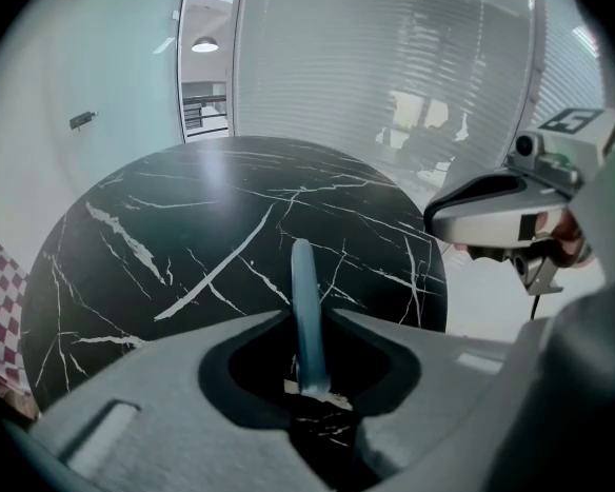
State how much farther from the camera the spot at [201, 112] is than the spot at [445, 224].
(A) 119.2 cm (B) 36.0 cm (C) 65.5 cm
Answer: A
What is the depth value of the spot at [310, 104]?
(A) 9.3 cm (B) 43.7 cm (C) 20.2 cm
Answer: B
What distance is there between the spot at [413, 189] and the spot at [310, 104]?
(A) 22.3 cm (B) 45.5 cm
Answer: B
Can you tell me which is farther away, the spot at [192, 138] or the spot at [413, 189]?
(A) the spot at [413, 189] (B) the spot at [192, 138]
Answer: B
Let me check the distance from the spot at [318, 128] to the spot at [186, 118].
(A) 400.0 cm (B) 182.0 cm
Answer: B
From where this photo was taken, how far away is the spot at [318, 128]?
(A) 47.7 cm (B) 111.7 cm (C) 73.0 cm (D) 31.2 cm
Answer: A
For this image, determine the depth of the spot at [186, 118].
(A) 83.3 cm (B) 118.3 cm
Answer: B
What is the distance between the spot at [445, 224] and the spot at [201, 112], measured point to point?
(A) 234.9 cm (B) 1071.6 cm (C) 501.7 cm (D) 2288.8 cm
Answer: A
